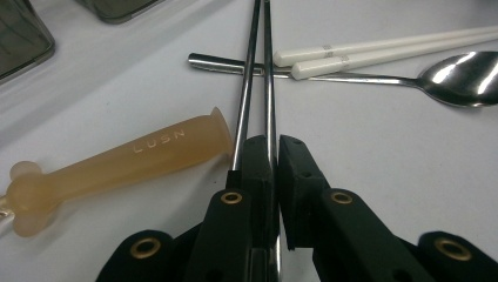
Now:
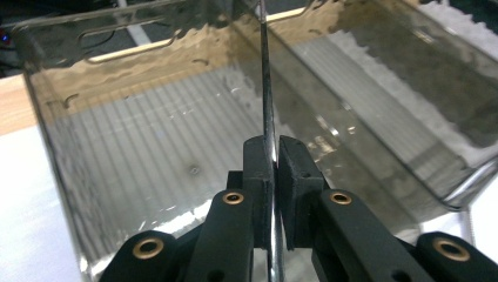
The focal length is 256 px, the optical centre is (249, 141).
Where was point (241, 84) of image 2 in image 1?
out of view
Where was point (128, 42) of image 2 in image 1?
out of view
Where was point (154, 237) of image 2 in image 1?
on the gripper
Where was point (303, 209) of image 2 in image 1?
on the gripper
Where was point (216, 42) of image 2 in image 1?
out of view
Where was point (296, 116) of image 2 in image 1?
out of view
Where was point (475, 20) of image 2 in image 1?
out of view
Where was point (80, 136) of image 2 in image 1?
out of view
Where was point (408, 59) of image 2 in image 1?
out of view
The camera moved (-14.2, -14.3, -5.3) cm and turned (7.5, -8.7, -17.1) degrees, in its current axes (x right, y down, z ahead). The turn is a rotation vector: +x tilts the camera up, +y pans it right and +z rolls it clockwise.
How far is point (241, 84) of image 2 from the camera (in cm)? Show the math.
In image 1: out of view, so can't triangulate
Estimated depth ≈ 28.2 cm
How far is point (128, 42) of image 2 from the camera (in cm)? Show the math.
In image 1: out of view, so can't triangulate
Estimated depth ≈ 23.8 cm
